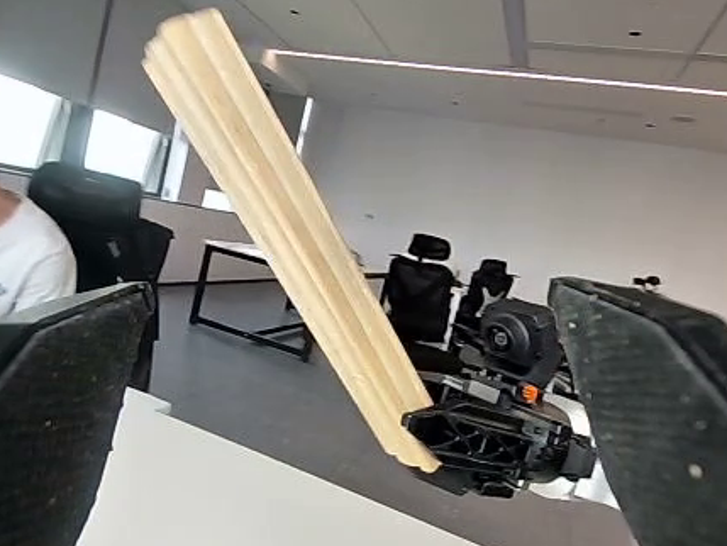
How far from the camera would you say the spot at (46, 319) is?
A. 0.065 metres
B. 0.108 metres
A.
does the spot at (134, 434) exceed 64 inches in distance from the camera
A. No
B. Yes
A.
